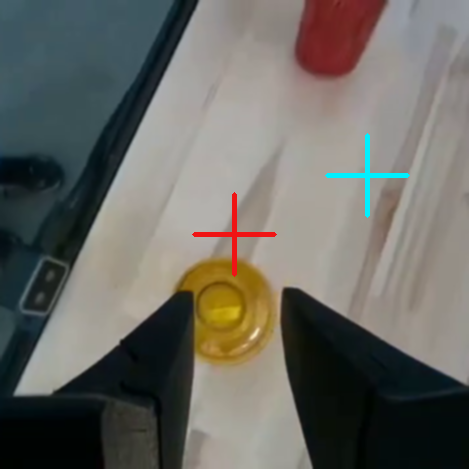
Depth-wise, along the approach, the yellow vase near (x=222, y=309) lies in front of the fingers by 9.0 cm.
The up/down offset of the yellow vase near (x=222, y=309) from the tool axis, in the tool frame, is 5.5 cm down.
